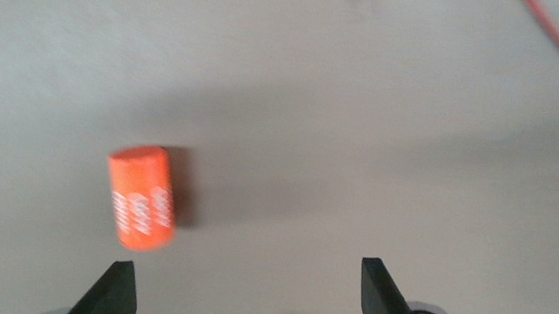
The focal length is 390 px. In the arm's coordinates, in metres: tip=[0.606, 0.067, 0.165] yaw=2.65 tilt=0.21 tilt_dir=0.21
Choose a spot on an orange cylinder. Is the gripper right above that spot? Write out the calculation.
Orange cylinder: at (138, 168)
Where the gripper would land: (295, 150)
Offset right in the picture ≈ -0.126 m
Offset up in the picture ≈ -0.007 m
Picture right, in the arm's axes = (cos(yaw), sin(yaw)) = (cos(2.65), sin(2.65)) = (-0.882, 0.472)
Picture up, in the arm's axes = (-sin(yaw), cos(yaw)) = (-0.472, -0.882)
Move = offset right × picture right + offset up × picture up = -0.126 × (-0.882, 0.472) + (-0.007) × (-0.472, -0.882) = (0.114, -0.053) m
Target = tip + move = (0.606, 0.067) + (0.114, -0.053) = (0.720, 0.014) m
Length of the move = √(0.114² + (-0.053)²) = 0.126 m
Lined up (within 0.02 m)? 0.126 ≥ 0.02, so no
